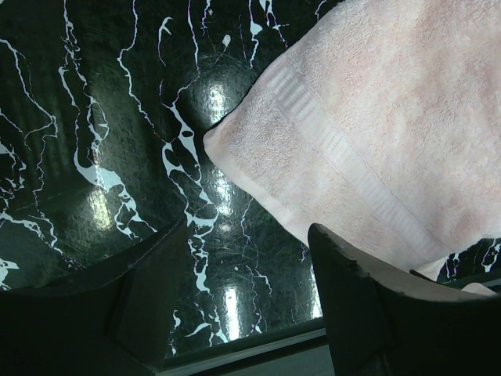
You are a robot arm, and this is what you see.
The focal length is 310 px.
Q: Fingertips: closer than 0.08 m to the towel at x=364, y=136?
[A] Yes [B] No
A: [B] No
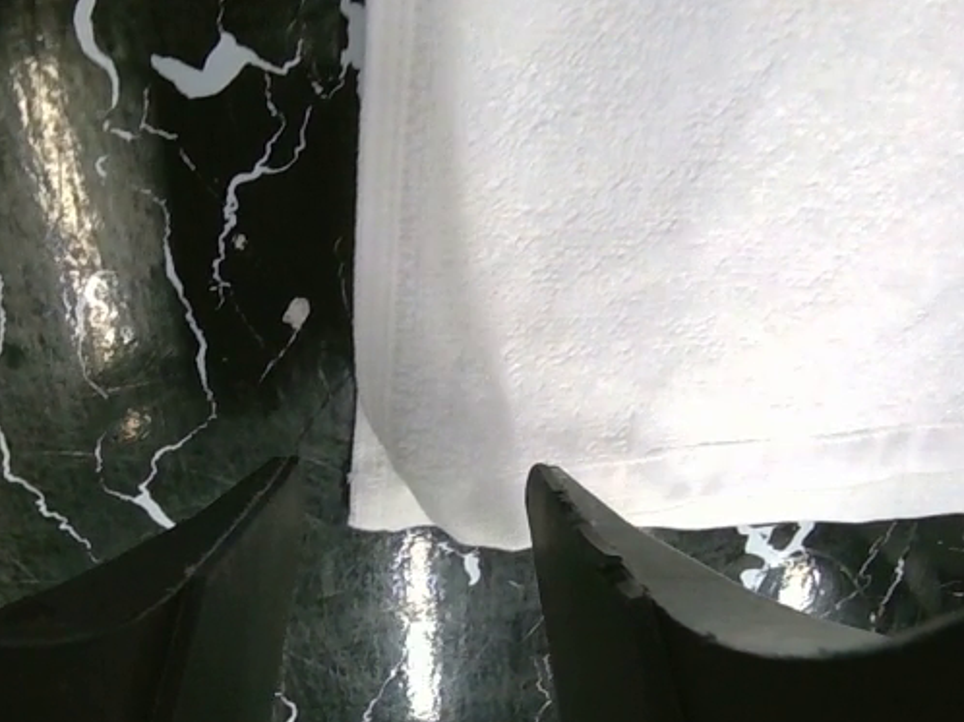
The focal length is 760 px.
Q: Fingertips: closer than 0.2 m to the white towel at x=699, y=194?
[A] No [B] Yes
A: [B] Yes
